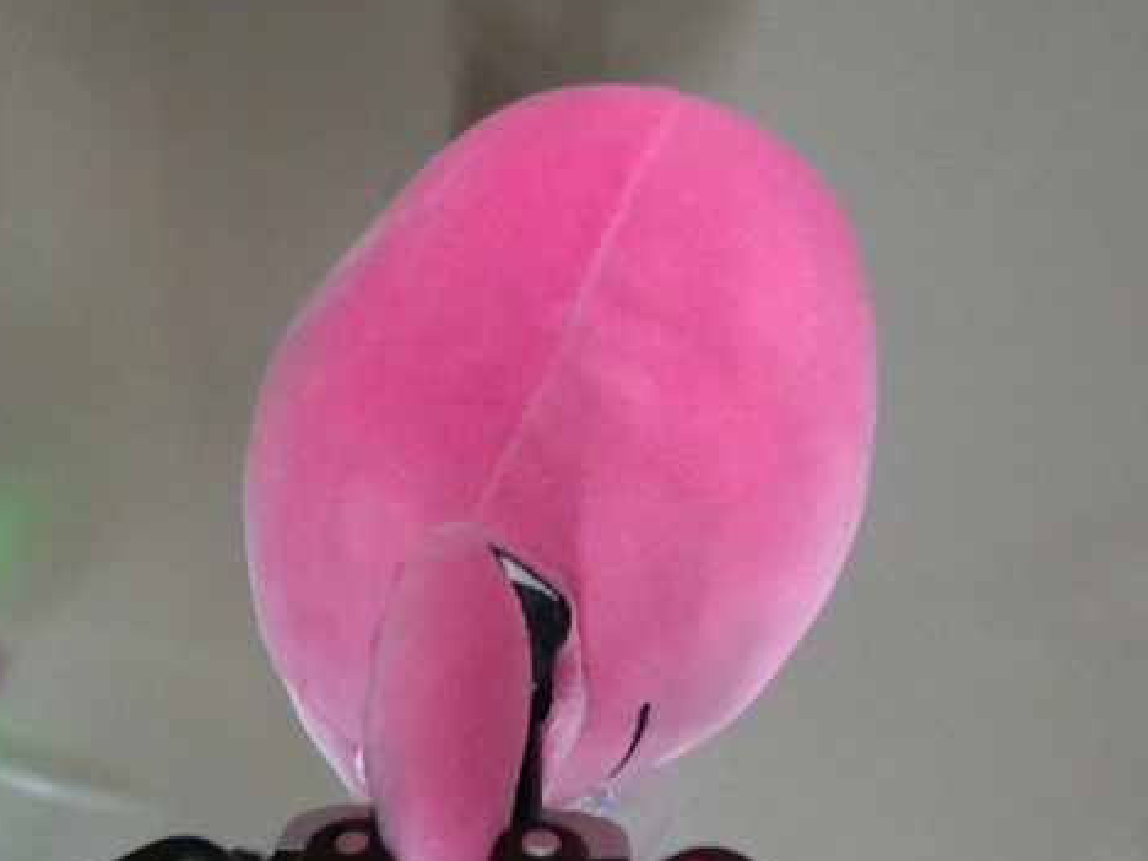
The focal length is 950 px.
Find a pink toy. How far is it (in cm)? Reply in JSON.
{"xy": [575, 388], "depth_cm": 22.6}
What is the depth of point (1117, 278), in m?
0.445
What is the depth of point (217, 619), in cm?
70.6
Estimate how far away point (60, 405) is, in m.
0.619
